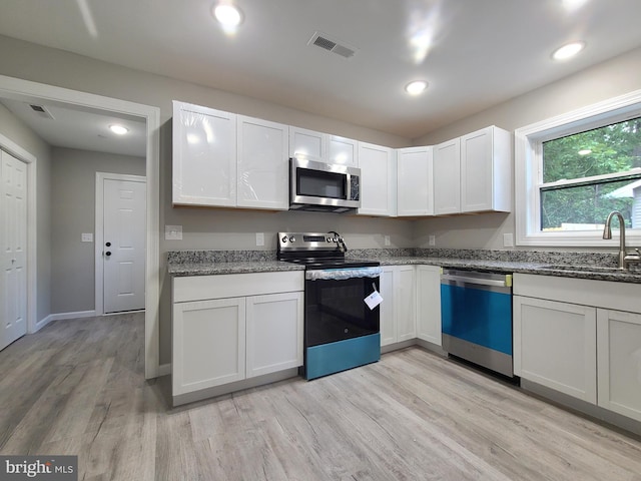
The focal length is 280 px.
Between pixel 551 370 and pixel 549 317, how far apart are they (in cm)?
36

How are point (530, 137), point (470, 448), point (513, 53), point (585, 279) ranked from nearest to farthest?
point (470, 448) < point (585, 279) < point (513, 53) < point (530, 137)

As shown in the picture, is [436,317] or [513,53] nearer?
[513,53]

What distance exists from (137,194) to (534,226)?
17.6 ft

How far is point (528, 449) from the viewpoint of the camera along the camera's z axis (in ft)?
4.89

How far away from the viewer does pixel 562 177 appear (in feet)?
8.32

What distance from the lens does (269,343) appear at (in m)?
2.13

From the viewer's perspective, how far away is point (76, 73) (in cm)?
212

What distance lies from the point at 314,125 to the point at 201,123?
4.23ft

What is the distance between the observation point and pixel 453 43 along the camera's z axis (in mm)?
1980

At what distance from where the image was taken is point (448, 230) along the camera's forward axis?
11.0ft

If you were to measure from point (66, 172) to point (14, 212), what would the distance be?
4.08ft

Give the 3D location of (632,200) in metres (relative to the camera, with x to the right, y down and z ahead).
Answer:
(2.37, -0.30, 2.15)

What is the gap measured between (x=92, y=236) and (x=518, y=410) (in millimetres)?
5441

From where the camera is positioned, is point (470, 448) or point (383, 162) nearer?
point (470, 448)

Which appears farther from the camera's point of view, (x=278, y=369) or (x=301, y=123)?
(x=301, y=123)

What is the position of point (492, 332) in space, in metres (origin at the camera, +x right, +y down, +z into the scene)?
(1.38, 0.73, 2.27)

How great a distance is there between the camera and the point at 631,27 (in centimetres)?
182

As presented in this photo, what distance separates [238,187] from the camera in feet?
7.66

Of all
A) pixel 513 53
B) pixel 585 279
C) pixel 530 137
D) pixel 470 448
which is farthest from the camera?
pixel 530 137

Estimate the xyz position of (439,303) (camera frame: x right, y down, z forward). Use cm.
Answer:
(113, 60, 270)

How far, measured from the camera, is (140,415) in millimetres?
1787

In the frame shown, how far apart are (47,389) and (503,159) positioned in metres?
4.23
